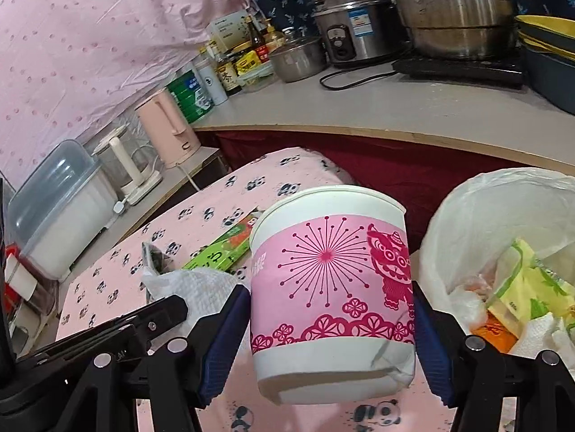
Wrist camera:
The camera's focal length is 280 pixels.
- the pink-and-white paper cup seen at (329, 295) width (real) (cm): 6.4
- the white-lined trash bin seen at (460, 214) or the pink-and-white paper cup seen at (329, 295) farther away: white-lined trash bin
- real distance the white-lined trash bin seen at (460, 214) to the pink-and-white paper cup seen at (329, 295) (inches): 9.4
